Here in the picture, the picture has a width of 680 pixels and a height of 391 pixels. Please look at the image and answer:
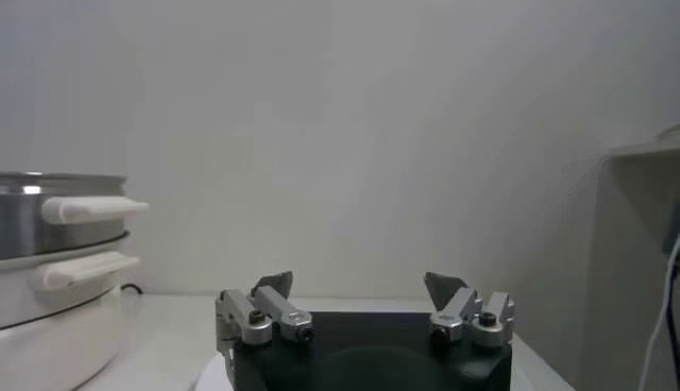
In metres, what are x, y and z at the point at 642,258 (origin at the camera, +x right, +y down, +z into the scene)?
(0.529, 0.105, 0.619)

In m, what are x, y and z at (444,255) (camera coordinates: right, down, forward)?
(0.183, 0.101, 0.638)

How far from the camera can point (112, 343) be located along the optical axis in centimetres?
39.1

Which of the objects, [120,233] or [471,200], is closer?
[120,233]

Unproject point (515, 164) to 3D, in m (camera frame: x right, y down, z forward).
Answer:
(0.305, -0.063, 0.622)

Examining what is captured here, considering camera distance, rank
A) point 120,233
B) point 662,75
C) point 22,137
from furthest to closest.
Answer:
point 22,137, point 662,75, point 120,233

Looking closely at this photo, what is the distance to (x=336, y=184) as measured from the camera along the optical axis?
0.64 m

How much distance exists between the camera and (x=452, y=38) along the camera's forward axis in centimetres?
61.6

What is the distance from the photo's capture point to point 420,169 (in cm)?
63.2

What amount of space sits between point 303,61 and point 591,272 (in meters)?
0.64

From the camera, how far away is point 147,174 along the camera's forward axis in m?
0.67

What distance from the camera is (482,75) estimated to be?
2.023 ft

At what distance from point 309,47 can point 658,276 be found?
2.439ft

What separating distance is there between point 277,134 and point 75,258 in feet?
1.26

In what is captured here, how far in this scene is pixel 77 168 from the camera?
68.3 centimetres

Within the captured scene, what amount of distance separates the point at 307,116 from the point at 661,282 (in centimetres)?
69.6

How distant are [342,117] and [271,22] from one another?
21.6 centimetres

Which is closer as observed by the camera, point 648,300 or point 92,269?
point 92,269

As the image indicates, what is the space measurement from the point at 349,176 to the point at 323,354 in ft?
1.69

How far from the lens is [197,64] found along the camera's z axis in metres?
0.66

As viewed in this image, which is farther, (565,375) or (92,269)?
(565,375)

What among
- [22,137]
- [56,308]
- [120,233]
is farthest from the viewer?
[22,137]

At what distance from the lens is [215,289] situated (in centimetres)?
66.6
